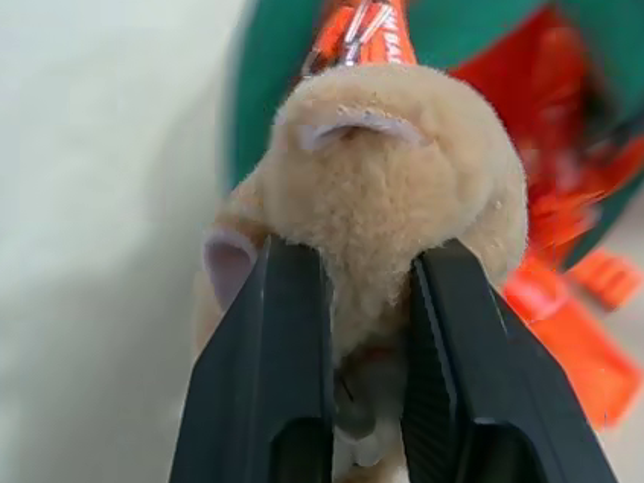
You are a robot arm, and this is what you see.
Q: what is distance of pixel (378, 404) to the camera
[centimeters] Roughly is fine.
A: 9
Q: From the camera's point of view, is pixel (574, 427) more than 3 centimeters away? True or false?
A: true
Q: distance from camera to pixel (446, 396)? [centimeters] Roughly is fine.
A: 7
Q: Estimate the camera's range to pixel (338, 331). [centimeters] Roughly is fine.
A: 8
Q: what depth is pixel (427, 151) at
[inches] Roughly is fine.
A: 3
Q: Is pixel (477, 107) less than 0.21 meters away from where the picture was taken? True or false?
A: true
